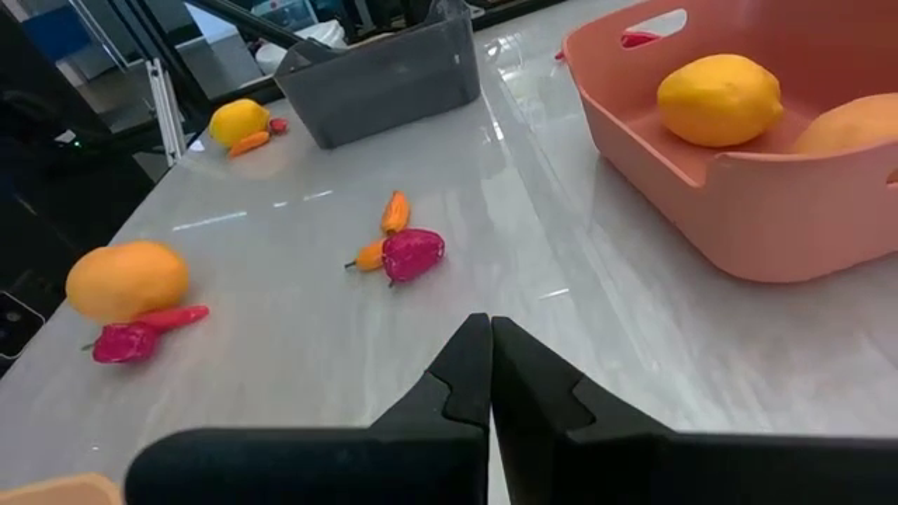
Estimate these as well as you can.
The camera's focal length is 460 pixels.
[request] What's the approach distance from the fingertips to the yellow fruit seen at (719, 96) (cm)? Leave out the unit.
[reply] 18.8
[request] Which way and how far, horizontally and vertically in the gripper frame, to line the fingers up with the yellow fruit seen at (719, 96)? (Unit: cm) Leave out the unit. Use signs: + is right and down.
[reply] [14.8, -5.0]
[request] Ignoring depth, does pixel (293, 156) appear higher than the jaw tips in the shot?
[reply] yes
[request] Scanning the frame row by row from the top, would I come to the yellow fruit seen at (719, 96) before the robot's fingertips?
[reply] yes
